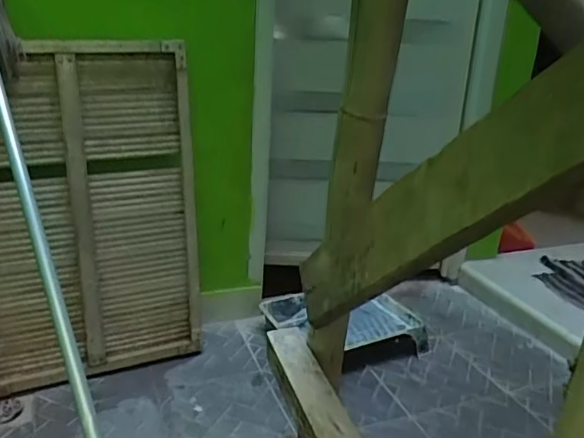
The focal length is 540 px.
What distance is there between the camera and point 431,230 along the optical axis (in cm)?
48.4

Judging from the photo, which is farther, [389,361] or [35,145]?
[389,361]

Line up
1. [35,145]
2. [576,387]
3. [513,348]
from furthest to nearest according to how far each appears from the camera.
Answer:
[513,348] > [35,145] > [576,387]

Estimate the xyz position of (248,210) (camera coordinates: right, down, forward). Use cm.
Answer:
(-11.4, -2.3, 140.9)

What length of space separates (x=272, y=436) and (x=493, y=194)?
0.800 metres

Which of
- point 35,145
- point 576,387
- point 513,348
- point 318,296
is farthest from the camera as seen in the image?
point 513,348

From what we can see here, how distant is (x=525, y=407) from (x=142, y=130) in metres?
0.987

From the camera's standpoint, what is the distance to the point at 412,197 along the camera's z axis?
1.654 ft

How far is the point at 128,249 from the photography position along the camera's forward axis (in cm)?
118.5

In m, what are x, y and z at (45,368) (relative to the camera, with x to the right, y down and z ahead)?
(-0.538, 0.327, 1.156)

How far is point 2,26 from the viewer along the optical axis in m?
0.976

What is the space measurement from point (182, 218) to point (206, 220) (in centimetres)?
12.7

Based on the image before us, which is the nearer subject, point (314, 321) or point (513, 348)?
point (314, 321)

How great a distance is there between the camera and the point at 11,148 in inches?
32.20

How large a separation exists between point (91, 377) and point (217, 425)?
1.064 ft

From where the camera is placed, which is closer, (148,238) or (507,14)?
(148,238)

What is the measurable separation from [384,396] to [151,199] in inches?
26.24

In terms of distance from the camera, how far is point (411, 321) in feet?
4.507

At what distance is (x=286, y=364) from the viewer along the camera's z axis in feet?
2.696

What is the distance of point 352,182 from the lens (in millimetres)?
722

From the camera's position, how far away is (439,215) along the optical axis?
46.9cm

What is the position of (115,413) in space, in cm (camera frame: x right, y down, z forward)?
(-35.9, 39.4, 108.3)

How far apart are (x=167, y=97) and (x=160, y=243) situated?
12.70 inches
